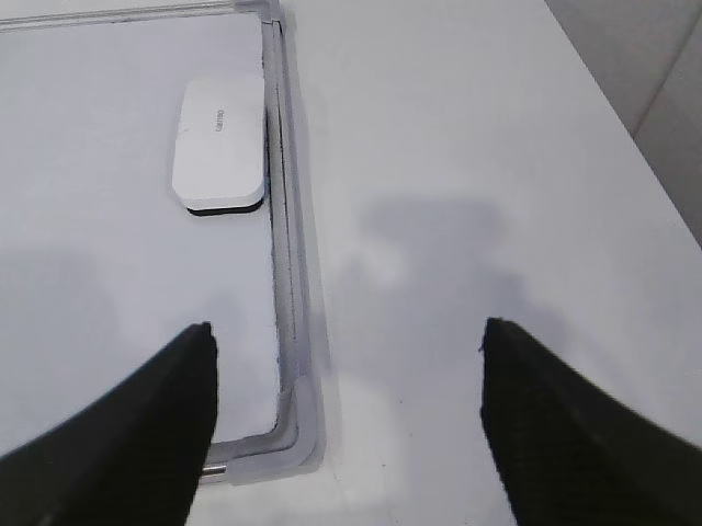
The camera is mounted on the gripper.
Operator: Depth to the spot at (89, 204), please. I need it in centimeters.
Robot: 40 cm.
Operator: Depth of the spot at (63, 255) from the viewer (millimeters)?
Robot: 368 mm.
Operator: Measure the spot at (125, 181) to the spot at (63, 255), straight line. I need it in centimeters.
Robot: 7 cm.
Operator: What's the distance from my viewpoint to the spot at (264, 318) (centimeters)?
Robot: 33 cm.
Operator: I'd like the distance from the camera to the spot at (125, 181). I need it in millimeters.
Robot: 410 mm.
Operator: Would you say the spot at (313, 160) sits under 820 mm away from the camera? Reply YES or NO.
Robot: YES.
